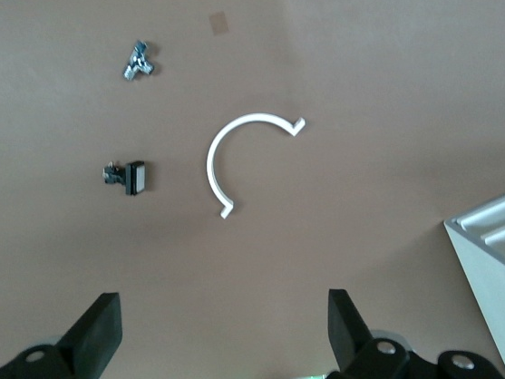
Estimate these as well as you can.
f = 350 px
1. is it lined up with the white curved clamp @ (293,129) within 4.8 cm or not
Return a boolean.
false
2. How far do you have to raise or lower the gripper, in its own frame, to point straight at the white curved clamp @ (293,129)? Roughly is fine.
8 cm up
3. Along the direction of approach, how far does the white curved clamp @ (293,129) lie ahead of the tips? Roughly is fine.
around 38 cm
